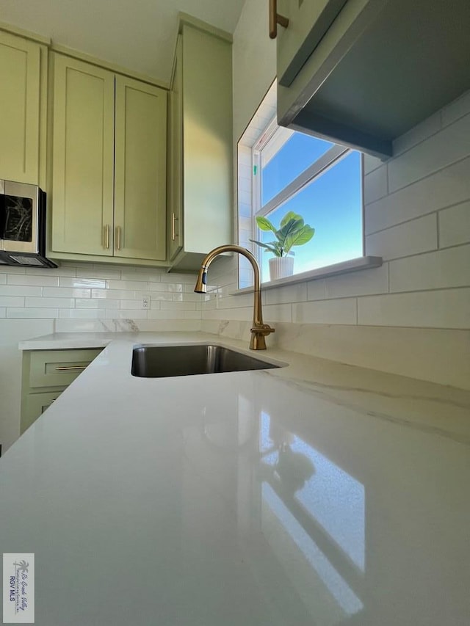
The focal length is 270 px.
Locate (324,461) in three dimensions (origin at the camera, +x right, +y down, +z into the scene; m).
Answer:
(0.09, 0.15, 0.27)

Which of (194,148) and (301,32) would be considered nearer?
(301,32)

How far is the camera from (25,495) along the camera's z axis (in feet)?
0.69

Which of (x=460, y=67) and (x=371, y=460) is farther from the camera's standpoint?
(x=460, y=67)

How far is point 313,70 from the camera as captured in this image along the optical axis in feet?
1.52

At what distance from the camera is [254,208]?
171 centimetres

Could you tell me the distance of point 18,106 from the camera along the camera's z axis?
1663mm

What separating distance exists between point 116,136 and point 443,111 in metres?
2.00

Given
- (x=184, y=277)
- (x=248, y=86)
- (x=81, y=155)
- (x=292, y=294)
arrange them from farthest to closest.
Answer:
1. (x=184, y=277)
2. (x=81, y=155)
3. (x=248, y=86)
4. (x=292, y=294)

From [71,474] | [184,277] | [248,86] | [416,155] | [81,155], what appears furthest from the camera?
[184,277]

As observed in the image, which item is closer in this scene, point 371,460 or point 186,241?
point 371,460

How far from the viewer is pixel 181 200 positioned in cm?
163

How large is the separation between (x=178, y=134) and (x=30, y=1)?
1.00 metres

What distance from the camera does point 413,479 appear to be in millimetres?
241

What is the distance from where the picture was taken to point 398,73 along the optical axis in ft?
1.63

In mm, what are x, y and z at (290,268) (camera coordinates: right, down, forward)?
(254, -206, 1241)

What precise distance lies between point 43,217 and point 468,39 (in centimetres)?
200

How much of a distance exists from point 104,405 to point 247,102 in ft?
5.67

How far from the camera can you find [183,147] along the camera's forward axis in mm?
1604

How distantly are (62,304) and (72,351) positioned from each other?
0.67 meters

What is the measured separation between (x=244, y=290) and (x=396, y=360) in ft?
2.90

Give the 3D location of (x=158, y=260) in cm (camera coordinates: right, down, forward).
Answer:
(-57, -39, 201)

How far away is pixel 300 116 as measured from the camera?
23.6 inches
